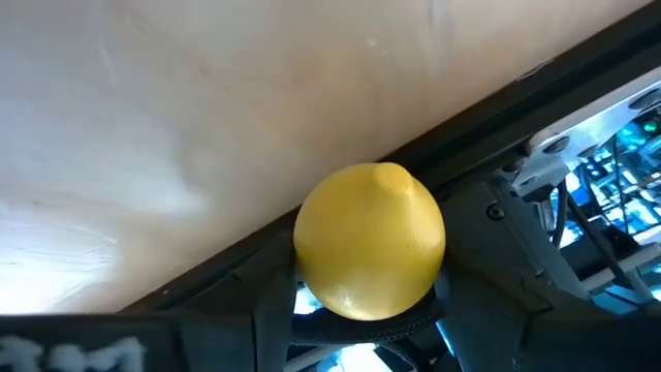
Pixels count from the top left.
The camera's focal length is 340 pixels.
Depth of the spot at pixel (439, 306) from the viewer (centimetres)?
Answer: 9.6 cm.
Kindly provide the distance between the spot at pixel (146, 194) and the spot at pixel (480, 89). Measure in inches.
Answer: I get 4.5 in.
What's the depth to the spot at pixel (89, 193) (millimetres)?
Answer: Around 84 mm.
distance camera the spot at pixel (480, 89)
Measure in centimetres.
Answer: It's about 12.0 cm away.
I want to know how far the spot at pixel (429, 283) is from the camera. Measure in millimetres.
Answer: 90 mm.
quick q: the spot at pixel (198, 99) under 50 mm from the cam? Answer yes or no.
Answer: No.
